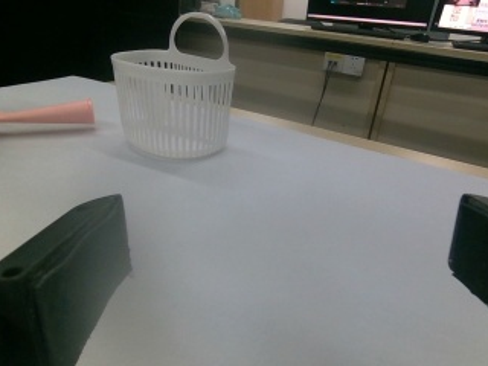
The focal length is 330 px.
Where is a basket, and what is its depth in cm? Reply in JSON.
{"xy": [173, 104], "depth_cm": 31.9}
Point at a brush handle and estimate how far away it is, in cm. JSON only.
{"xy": [43, 115], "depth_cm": 37.5}
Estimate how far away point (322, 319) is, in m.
0.188
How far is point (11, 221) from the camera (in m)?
0.243
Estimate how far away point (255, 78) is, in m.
1.641
